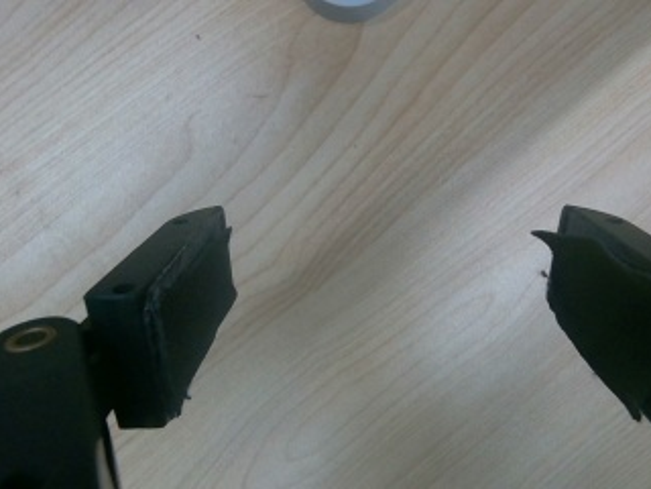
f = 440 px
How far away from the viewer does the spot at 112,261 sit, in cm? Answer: Measured from the camera, the spot at 112,261 is 18.2 centimeters away.
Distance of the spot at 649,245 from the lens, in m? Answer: Looking through the camera, the spot at 649,245 is about 0.078 meters away.
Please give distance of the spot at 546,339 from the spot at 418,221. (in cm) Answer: The real-world distance between the spot at 546,339 and the spot at 418,221 is approximately 7.2 centimeters.
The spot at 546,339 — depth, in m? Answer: The distance from the camera to the spot at 546,339 is 0.175 meters.
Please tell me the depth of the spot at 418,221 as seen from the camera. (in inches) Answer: The camera sees the spot at 418,221 at a depth of 7.0 inches.
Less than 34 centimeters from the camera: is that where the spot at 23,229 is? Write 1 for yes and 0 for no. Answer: 1
